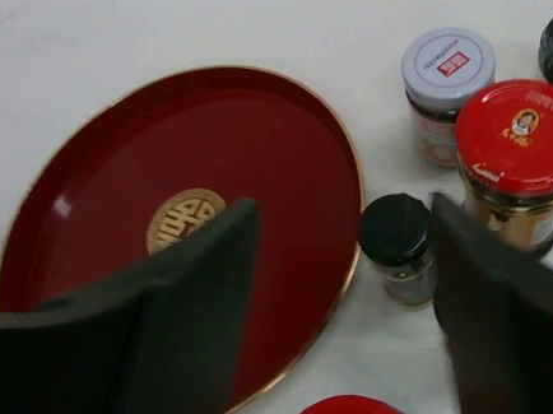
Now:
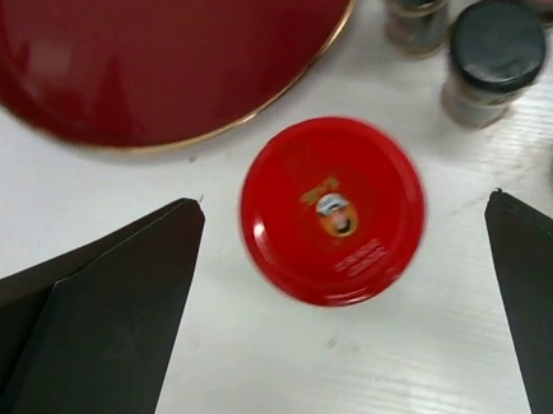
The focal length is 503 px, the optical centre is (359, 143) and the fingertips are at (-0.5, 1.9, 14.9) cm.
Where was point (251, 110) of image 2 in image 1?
[271, 378]
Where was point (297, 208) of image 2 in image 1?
out of view
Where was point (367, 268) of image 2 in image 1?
out of view
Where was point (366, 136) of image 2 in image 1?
[374, 413]
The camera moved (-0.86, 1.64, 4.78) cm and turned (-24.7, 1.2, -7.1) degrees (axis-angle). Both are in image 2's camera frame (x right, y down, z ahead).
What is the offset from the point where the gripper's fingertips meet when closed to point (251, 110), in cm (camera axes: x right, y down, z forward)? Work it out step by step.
Same point in image 1: (271, 378)
Lens distortion: small, but the shift is too small to rely on once the turn is undone
Depth ≈ 30.2 cm
Right of the camera = (x - centre x) × depth / focal length = (251 - 359) × 30.2 / 503 = -6.5 cm
Down from the camera = (y - centre y) × depth / focal length = (110 - 143) × 30.2 / 503 = -2.0 cm
Offset = (right, down, depth) - fingertips = (-6.5, -2.0, 30.2) - (-0.5, 1.9, 14.9) = (-6.0, -3.9, 15.3) cm
Between the fingers? no
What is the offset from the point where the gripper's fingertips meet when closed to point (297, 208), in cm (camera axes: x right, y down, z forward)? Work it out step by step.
Same point in image 1: out of view, so can't triangulate
Depth ≈ 17.4 cm
Right of the camera = (x - centre x) × depth / focal length = (297 - 359) × 17.4 / 503 = -2.1 cm
Down from the camera = (y - centre y) × depth / focal length = (208 - 143) × 17.4 / 503 = 2.2 cm
Offset = (right, down, depth) - fingertips = (-2.1, 2.2, 17.4) - (-0.5, 1.9, 14.9) = (-1.6, 0.3, 2.5) cm
Between the fingers? no
